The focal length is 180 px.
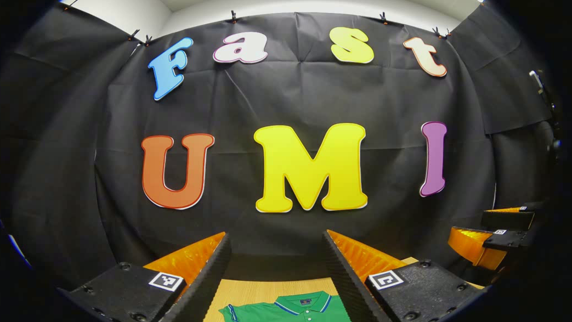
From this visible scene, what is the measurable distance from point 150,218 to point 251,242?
14.35 inches

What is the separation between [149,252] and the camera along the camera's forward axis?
0.44 metres

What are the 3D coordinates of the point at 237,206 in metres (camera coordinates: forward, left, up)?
(0.456, 0.132, -0.143)

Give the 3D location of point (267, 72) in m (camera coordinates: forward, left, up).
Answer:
(0.490, 0.056, 0.317)

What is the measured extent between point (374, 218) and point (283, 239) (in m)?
0.29

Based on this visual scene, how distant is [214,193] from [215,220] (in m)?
0.09

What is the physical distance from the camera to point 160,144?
450 mm

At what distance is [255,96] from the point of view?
48.2cm

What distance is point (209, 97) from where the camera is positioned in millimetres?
477

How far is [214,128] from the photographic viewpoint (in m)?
0.47

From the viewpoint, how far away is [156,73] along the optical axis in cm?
46.8

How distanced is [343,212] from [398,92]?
511 millimetres

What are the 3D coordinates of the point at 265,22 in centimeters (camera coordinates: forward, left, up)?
(49.5, 7.9, 63.2)

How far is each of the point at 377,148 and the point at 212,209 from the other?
0.52m

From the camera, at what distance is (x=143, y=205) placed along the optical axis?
0.44 m

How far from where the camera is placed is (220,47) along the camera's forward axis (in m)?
0.49

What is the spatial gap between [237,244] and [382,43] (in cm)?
102.7

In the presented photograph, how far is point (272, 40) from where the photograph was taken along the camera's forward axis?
497 mm
